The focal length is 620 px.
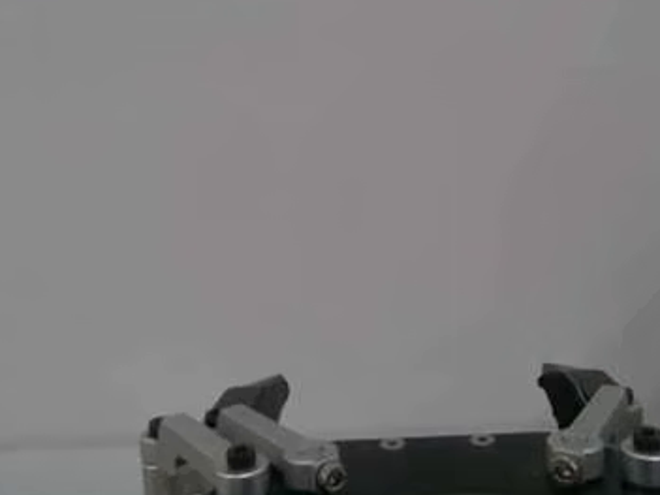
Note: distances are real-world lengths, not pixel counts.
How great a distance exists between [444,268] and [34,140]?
387mm

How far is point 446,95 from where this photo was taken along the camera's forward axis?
543mm

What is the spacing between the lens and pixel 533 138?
0.545m

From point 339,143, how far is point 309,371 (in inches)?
8.53

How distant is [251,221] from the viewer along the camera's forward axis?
57.5 cm

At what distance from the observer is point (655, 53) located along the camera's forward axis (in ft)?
1.720

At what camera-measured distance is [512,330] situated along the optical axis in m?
0.579

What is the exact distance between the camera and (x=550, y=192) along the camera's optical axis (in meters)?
0.553

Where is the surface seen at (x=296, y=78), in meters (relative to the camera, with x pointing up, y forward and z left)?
(0.149, 0.548, 0.028)

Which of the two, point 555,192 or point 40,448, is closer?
point 555,192

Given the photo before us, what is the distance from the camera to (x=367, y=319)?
585 millimetres

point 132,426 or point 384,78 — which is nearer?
point 384,78

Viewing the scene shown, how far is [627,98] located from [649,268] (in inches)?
6.27

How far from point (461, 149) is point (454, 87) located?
0.181ft

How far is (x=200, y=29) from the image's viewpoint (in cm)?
54.6

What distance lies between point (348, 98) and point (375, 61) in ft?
0.131

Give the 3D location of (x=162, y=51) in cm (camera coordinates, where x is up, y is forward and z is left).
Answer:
(17.1, 55.2, 14.5)

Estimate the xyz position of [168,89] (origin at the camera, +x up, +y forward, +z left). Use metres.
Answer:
(0.139, 0.557, 0.141)

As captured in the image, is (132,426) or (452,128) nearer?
(452,128)

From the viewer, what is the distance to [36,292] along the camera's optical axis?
598mm

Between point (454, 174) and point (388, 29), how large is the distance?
0.140 metres
